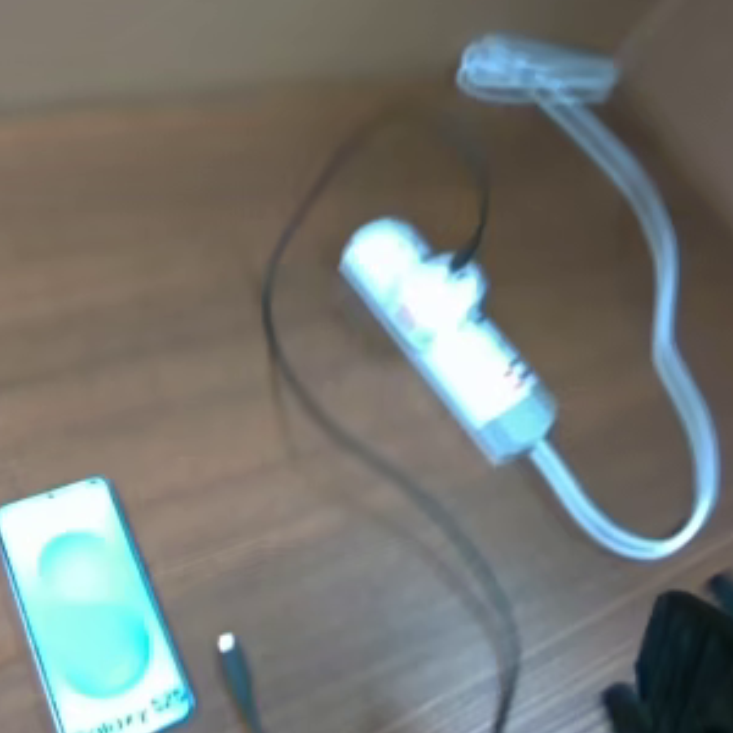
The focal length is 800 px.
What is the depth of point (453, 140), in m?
0.777
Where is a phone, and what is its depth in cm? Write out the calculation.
Location: (111, 673)
Edge pixels: (30, 641), (152, 596)
Span in pixels = √((152 - 30)² + (641 - 596)²) = 130 px
Real span ≈ 7.0 cm
Depth = focal length × real span / span in pixels = 800 × 7.0 / 130 = 43.1 cm
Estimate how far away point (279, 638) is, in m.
0.471
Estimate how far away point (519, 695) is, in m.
0.496
